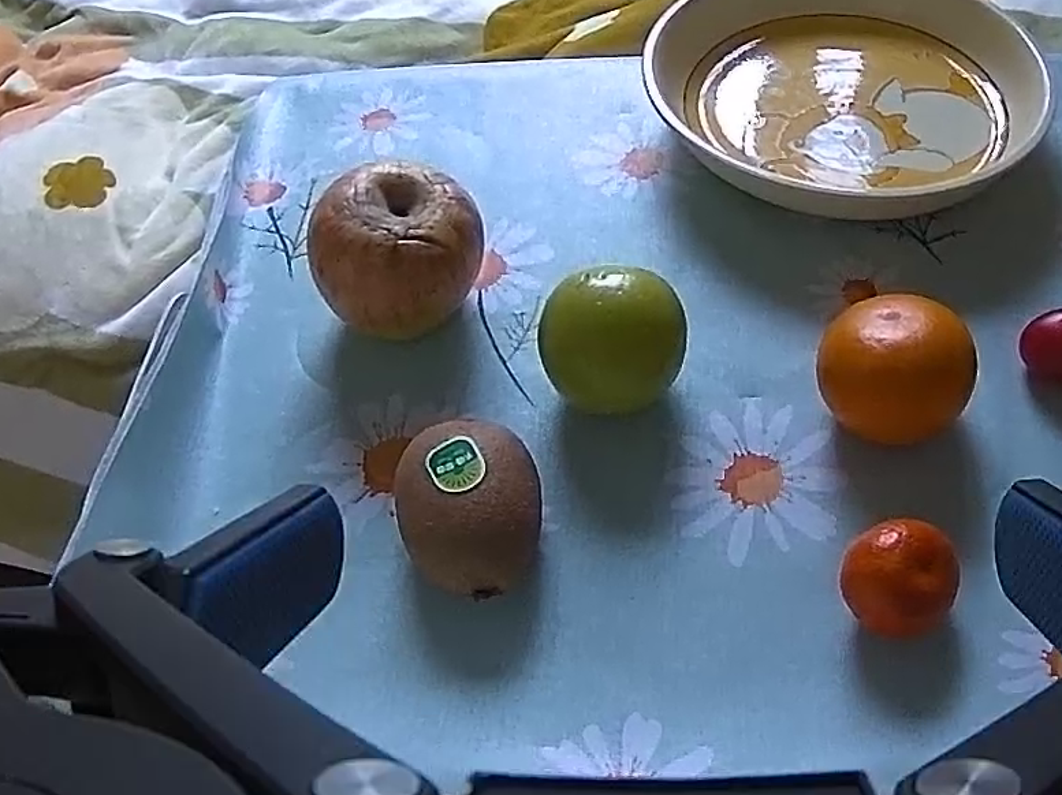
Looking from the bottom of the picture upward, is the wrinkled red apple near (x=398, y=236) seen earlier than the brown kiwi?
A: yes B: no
B
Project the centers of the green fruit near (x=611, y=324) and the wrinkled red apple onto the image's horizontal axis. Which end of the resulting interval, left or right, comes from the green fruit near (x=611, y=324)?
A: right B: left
A
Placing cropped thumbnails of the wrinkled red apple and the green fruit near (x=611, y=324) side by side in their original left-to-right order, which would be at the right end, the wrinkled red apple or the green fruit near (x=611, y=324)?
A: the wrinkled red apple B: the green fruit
B
